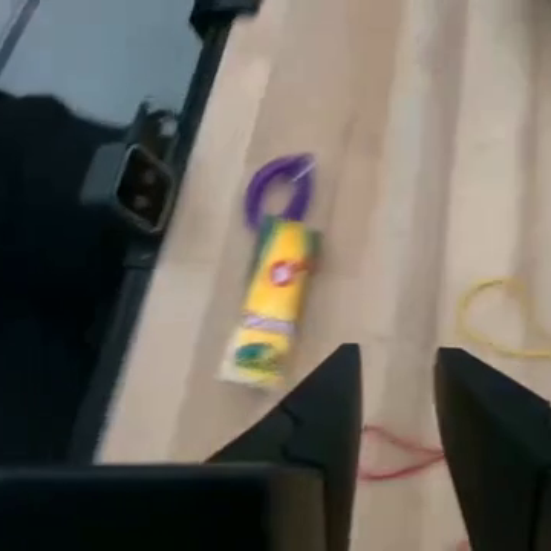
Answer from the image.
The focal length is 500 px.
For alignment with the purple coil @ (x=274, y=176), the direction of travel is left.
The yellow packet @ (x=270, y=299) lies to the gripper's left.
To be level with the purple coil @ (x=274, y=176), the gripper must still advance 222 mm.
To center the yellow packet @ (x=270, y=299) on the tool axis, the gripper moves 52 mm to the left and 45 mm down.
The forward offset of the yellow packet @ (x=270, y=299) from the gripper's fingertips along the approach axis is 142 mm.
